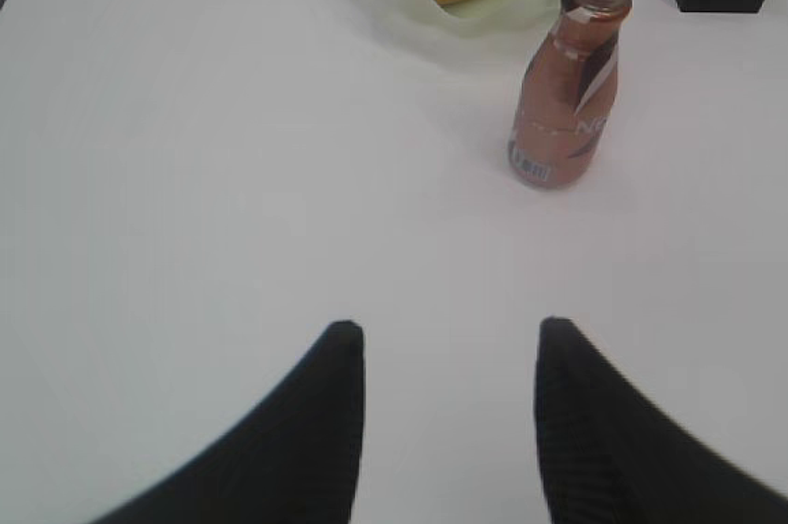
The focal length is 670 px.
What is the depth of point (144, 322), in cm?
36.1
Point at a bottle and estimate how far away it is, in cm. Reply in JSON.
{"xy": [568, 85], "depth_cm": 37.6}
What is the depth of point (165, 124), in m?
0.45
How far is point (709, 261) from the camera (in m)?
0.42
